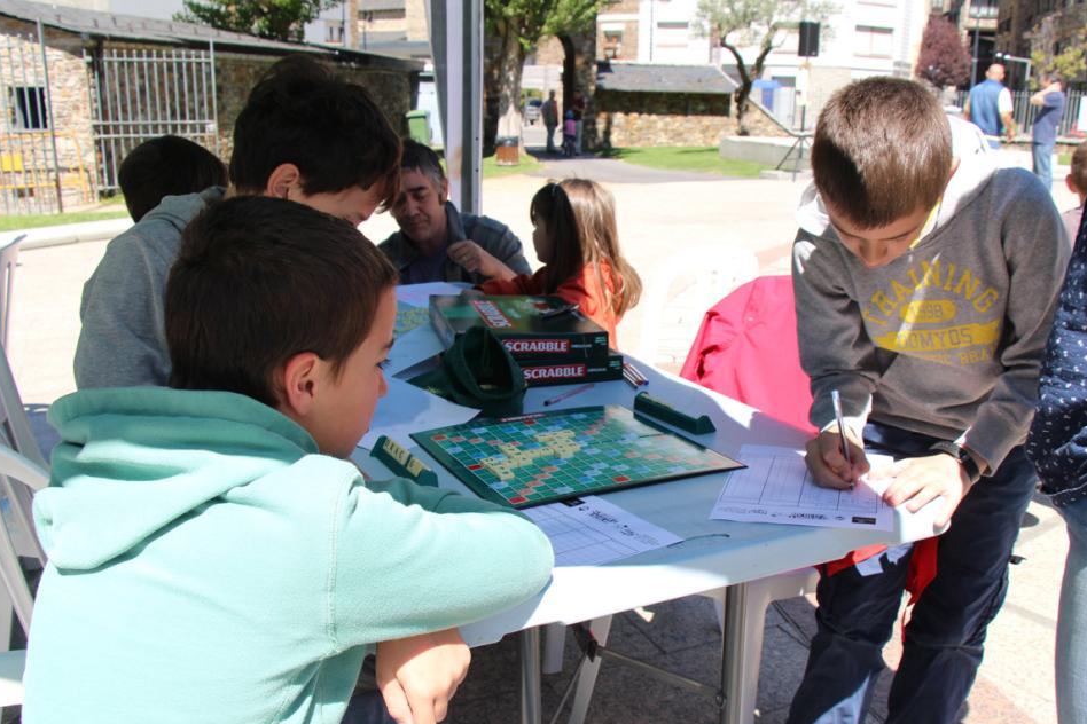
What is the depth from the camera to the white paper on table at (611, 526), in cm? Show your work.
Edges: (554, 563), (681, 539)
Physical span parallel to the image plane ≈ 18.9 cm
Apparent span = sqrt((681 - 554)^2 + (563 - 539)^2) = 129 px
Focal length ≈ 1000 px
Depth = focal length * physical span / apparent span = 1000 * 18.9 / 129 = 146.5 cm
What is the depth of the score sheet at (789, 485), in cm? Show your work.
Edges: (715, 502), (892, 514)
Physical span parallel to the image plane ≈ 28.8 cm
Apparent span = sqrt((892 - 715)^2 + (514 - 502)^2) = 177 px
Depth = focal length * physical span / apparent span = 1000 * 28.8 / 177 = 162.7 cm
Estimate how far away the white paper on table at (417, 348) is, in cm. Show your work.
Edges: (384, 370), (440, 340)
Physical span parallel to the image plane ≈ 16.6 cm
Apparent span = sqrt((440 - 384)^2 + (370 - 340)^2) = 64 px
Depth = focal length * physical span / apparent span = 1000 * 16.6 / 64 = 259.4 cm
